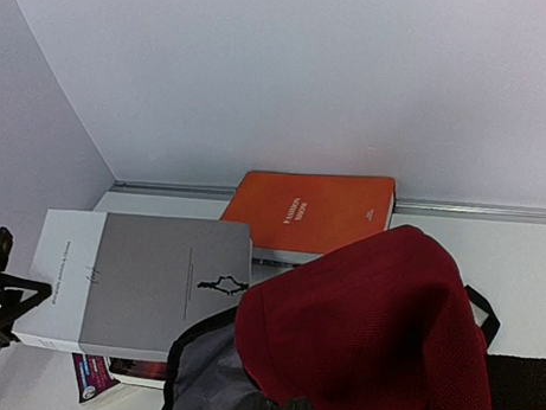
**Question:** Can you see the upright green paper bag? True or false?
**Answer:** False.

